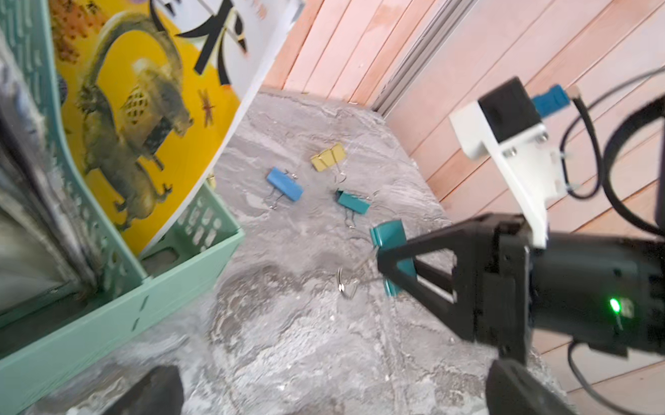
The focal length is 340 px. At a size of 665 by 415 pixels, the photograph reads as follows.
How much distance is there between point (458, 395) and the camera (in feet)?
1.41

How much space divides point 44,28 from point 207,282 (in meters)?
0.21

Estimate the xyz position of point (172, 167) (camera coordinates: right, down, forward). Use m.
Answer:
(-0.125, -0.030, 0.262)

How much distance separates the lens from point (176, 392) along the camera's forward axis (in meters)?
0.10

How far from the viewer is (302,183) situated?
491mm

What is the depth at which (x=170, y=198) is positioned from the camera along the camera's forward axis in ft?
0.88

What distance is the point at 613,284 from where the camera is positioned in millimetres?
173

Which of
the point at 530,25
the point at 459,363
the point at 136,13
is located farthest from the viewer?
the point at 530,25

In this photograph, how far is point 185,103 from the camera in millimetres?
237

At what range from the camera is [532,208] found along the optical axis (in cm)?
18.9

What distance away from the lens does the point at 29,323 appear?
24.3 centimetres

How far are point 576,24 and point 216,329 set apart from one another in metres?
0.68

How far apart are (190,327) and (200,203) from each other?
102 mm

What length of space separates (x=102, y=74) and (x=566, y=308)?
347mm

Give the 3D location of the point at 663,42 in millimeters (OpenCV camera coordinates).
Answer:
(480, -225, 473)

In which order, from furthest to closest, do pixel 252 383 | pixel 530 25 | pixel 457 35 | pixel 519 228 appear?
1. pixel 457 35
2. pixel 530 25
3. pixel 252 383
4. pixel 519 228

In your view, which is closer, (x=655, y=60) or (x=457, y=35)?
(x=655, y=60)

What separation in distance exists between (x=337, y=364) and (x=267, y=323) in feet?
0.28

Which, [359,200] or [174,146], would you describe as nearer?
[174,146]

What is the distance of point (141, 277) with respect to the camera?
8.65 inches

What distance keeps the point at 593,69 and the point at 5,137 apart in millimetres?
705

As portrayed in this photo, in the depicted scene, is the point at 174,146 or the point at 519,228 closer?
the point at 519,228

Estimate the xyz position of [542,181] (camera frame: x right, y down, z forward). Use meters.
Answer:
(0.123, -0.015, 0.197)
